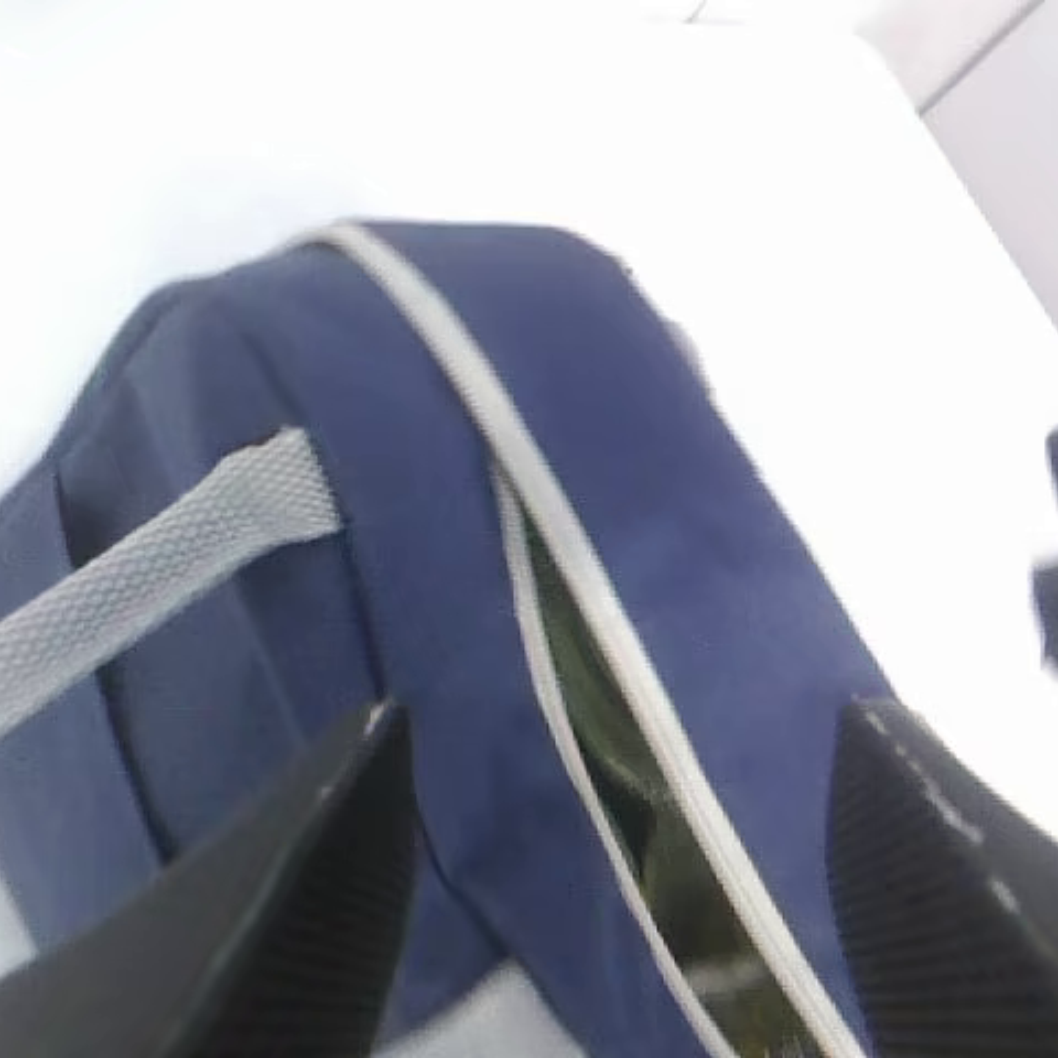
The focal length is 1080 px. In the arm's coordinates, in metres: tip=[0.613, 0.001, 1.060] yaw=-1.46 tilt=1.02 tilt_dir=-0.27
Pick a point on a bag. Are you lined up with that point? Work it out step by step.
Bag: pixel (362, 576)
Where the gripper would land if lowered straight down: (134, 1009)
Offset right in the image ≈ -0.016 m, after correcting for the viewing angle (in raw pixels, the point is right of the landing spot)
Offset up in the image ≈ 0.046 m
Image right, in the arm's axes = (cos(yaw), sin(yaw)) = (cos(-1.46), sin(-1.46)) = (0.111, -0.994)
Image up, in the arm's axes = (-sin(yaw), cos(yaw)) = (0.994, 0.111)
Move = offset right · image right + offset up · image up = -0.016 · (0.111, -0.994) + 0.046 · (0.994, 0.111) = (0.044, 0.021) m
Goal = tip + move = (0.613, 0.001) + (0.044, 0.021) = (0.657, 0.022) m
Distance to move = √(0.044² + 0.021²) = 0.049 m
Lined up (within 0.02 m)? 0.049 ≥ 0.02, so no
